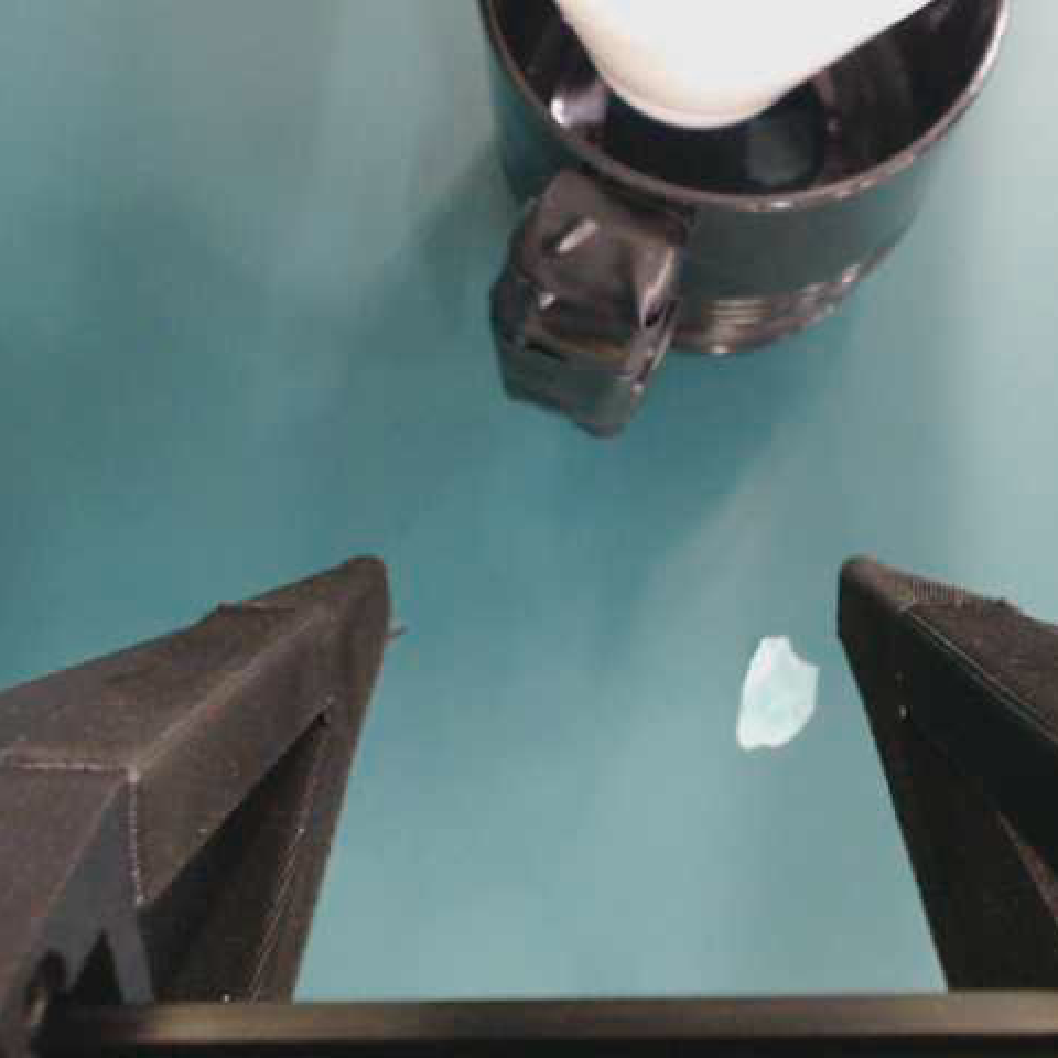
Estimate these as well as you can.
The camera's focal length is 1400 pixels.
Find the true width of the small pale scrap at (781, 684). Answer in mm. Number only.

12

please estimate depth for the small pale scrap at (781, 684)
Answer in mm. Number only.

235

